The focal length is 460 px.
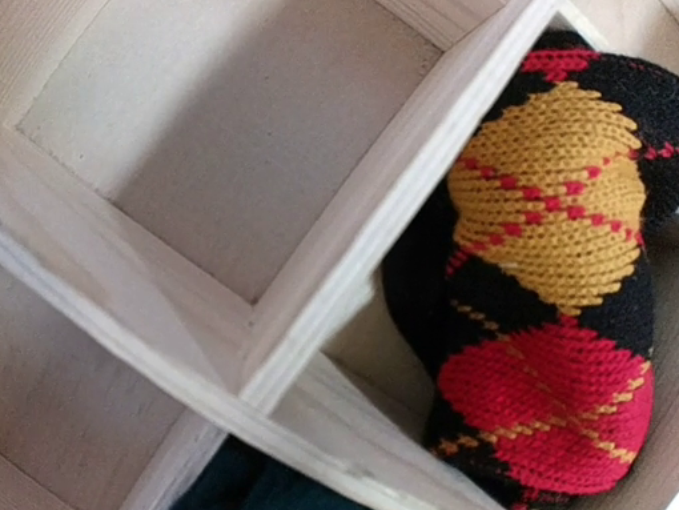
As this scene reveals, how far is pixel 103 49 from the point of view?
0.09 meters

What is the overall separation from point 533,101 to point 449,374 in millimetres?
48

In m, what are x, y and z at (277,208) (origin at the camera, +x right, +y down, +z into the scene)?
(-0.013, -0.010, 0.098)

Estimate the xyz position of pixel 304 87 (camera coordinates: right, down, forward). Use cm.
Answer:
(-0.8, -3.7, 9.7)

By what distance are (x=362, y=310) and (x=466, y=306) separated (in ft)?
0.10

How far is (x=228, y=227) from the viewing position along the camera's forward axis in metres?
0.10

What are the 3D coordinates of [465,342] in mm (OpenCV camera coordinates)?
(22, 15, 76)

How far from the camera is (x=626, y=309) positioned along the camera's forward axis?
2.43 inches

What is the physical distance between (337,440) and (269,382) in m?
0.01

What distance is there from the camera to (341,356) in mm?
100

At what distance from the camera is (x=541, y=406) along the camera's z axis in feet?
0.23

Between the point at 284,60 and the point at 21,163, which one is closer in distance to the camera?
the point at 21,163

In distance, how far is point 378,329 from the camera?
10.1cm

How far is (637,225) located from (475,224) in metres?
0.03

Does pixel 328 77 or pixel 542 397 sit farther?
pixel 328 77

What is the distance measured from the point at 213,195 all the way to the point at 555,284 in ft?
0.23

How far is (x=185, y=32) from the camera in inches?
3.55

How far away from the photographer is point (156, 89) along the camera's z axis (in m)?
0.09

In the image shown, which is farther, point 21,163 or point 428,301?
point 428,301

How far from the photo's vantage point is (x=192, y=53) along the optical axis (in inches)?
3.59

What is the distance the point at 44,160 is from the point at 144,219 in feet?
0.09
